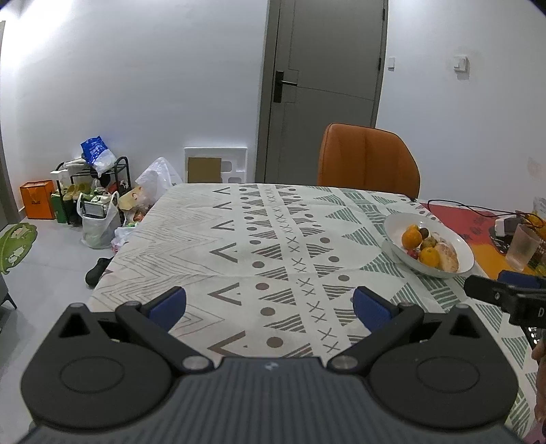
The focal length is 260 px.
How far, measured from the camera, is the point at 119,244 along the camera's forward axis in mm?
1371

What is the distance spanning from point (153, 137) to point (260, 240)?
1.634 m

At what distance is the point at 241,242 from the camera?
1.366ft

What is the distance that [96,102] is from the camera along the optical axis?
142.2 cm

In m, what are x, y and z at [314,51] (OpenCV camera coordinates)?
(0.306, -1.236, 1.449)

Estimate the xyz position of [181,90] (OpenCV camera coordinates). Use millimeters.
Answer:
(-624, -957, 1505)

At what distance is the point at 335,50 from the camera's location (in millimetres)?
1447

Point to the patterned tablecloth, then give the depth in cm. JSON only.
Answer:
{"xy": [259, 239], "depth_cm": 43.0}

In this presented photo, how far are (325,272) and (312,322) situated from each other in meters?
0.105

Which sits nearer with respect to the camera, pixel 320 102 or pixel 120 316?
pixel 120 316

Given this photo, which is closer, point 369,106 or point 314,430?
point 314,430

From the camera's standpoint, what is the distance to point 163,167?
1.583m

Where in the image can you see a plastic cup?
(522, 248)

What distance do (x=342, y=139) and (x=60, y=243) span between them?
2026mm

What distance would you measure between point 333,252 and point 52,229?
230.2cm

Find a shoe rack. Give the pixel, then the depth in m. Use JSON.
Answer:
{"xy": [81, 174], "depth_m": 1.558}

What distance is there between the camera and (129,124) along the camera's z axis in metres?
1.564

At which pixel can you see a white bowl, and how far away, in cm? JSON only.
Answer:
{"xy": [398, 229], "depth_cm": 48.0}

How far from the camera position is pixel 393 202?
2.127 ft

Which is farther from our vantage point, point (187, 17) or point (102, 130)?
point (102, 130)

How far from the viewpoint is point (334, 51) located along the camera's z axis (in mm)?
1451

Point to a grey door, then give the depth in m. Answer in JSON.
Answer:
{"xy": [324, 89], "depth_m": 1.597}
